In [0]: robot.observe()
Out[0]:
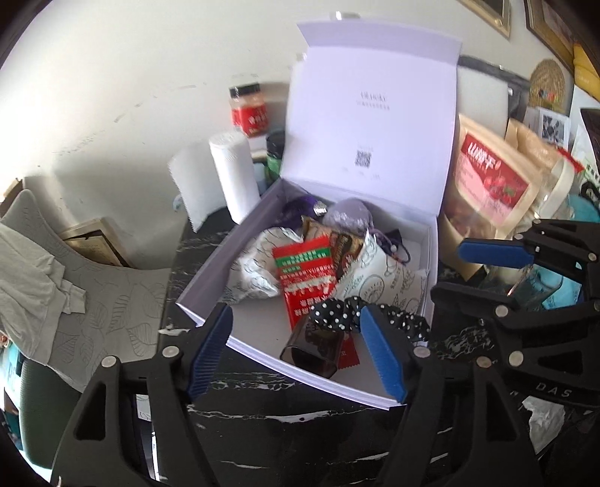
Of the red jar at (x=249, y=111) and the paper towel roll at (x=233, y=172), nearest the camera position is the paper towel roll.
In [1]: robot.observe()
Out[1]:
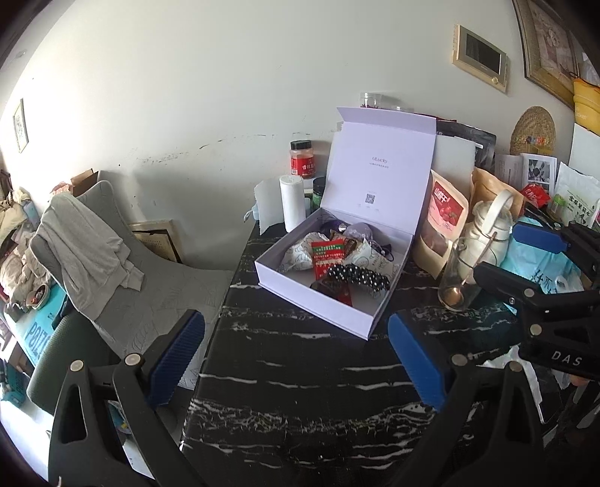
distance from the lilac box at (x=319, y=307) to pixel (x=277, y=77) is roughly 610 millimeters
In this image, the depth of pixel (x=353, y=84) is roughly 526 millimeters.
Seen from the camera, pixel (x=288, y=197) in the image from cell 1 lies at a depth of 503 millimeters.
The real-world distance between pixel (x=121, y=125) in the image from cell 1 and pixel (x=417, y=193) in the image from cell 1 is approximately 1023 millimeters.
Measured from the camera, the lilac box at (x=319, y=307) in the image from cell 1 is 354 millimeters away.
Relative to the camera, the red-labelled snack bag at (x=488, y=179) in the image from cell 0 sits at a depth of 183 millimeters.
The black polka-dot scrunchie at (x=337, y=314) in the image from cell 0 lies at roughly 175 millimeters from the camera.
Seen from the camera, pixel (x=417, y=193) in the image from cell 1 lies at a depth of 417 millimeters.
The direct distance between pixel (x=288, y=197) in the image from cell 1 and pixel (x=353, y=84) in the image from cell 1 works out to 390 millimeters.
